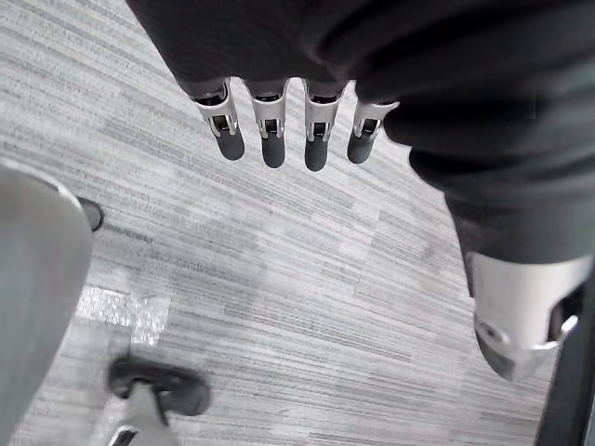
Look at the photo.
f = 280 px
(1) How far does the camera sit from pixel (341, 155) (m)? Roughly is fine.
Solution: 0.71 metres.
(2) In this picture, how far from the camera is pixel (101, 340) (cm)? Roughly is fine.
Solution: 51 centimetres.
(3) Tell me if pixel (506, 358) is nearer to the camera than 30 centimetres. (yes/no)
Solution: Yes.
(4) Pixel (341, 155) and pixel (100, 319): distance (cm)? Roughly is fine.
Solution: 61 centimetres.
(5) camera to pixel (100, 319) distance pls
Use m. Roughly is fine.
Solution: 0.51 metres.
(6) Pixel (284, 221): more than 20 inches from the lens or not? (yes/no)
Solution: Yes.
